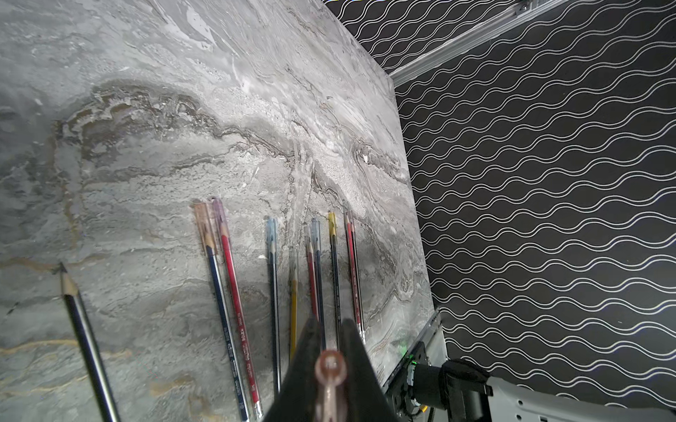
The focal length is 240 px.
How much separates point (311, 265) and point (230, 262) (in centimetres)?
11.8

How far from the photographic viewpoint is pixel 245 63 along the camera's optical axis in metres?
0.290

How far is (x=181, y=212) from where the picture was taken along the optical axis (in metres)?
0.202

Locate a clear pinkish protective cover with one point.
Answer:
(331, 365)

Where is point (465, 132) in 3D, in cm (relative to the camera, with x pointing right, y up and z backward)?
(39.4, 18.6, -70.0)

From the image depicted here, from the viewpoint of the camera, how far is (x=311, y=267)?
31.4cm

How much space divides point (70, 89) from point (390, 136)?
0.616 metres

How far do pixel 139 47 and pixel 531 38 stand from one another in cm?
84.9

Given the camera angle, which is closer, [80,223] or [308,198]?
[80,223]

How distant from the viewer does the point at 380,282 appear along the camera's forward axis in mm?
463

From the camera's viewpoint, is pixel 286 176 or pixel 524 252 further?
pixel 524 252

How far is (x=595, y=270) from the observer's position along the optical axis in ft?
1.720

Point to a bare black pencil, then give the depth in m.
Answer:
[82,328], 0.146 m

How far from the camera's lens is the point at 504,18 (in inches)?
25.20

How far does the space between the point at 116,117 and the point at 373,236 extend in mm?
404

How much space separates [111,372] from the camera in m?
0.152

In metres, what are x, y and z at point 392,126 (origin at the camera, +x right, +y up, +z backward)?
(0.177, 0.203, -0.696)

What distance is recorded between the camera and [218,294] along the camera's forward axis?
212 millimetres

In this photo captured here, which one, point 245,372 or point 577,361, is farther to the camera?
point 577,361
